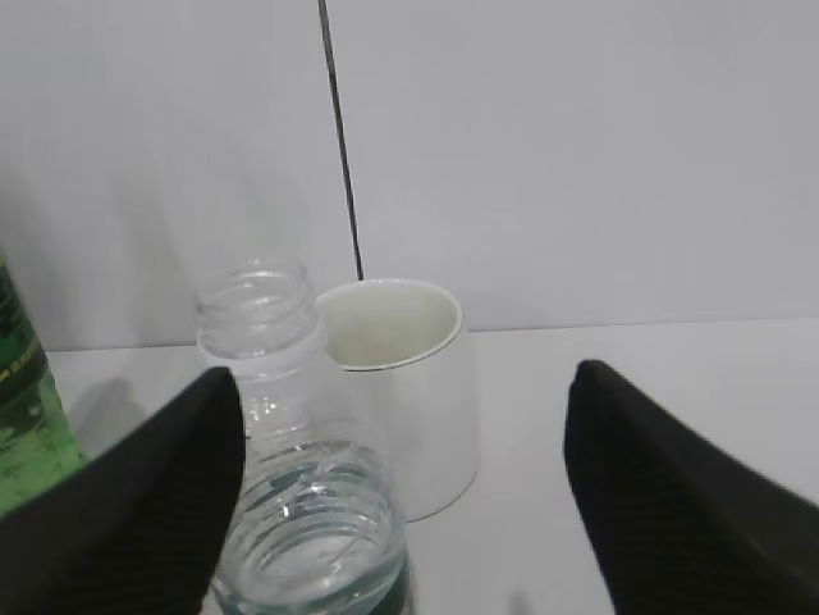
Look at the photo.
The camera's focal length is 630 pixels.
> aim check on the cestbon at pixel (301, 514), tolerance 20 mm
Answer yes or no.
No.
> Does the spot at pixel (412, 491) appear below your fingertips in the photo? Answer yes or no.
Yes.
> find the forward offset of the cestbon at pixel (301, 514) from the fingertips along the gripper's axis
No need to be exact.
26 mm in the pointing direction.
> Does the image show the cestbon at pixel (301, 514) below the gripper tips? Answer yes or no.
Yes.
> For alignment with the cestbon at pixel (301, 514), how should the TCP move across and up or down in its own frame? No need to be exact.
It's 27 mm left and 50 mm down in the gripper's frame.
